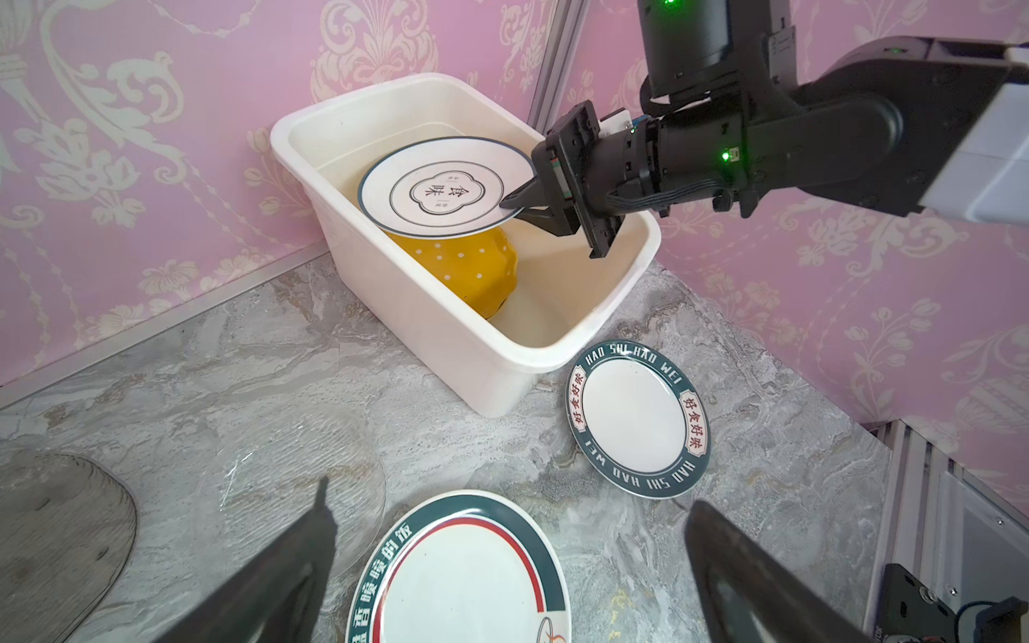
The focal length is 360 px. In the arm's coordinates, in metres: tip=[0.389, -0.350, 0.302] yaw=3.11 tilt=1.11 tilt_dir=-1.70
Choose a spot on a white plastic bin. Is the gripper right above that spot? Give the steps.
White plastic bin: at (330, 139)
Spot straight below the gripper: (440, 576)
Offset right in the picture ≈ -0.154 m
Offset up in the picture ≈ 0.330 m
Picture right, in the arm's axes = (cos(yaw), sin(yaw)) = (cos(3.11), sin(3.11)) = (-1.000, 0.032)
Picture up, in the arm's axes = (-sin(yaw), cos(yaw)) = (-0.032, -1.000)
Move = offset right × picture right + offset up × picture up = -0.154 × (-1.000, 0.032) + 0.330 × (-0.032, -1.000) = (0.143, -0.335) m
New position = tip + move = (0.389, -0.350) + (0.143, -0.335) = (0.532, -0.685) m
Distance to move = √(0.143² + (-0.335)²) = 0.364 m
Lined up (within 0.02 m)? 0.364 ≥ 0.02, so no
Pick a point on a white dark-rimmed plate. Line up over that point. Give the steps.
White dark-rimmed plate: at (430, 193)
Spot straight below the gripper: (440, 576)
Offset right in the picture ≈ -0.050 m
Offset up in the picture ≈ 0.290 m
Picture right, in the arm's axes = (cos(yaw), sin(yaw)) = (cos(3.11), sin(3.11)) = (-1.000, 0.032)
Picture up, in the arm's axes = (-sin(yaw), cos(yaw)) = (-0.032, -1.000)
Move = offset right × picture right + offset up × picture up = -0.050 × (-1.000, 0.032) + 0.290 × (-0.032, -1.000) = (0.041, -0.292) m
New position = tip + move = (0.389, -0.350) + (0.041, -0.292) = (0.430, -0.642) m
Distance to move = √(0.041² + (-0.292)²) = 0.295 m
Lined up to begin with (within 0.02 m)? 0.295 ≥ 0.02, so no
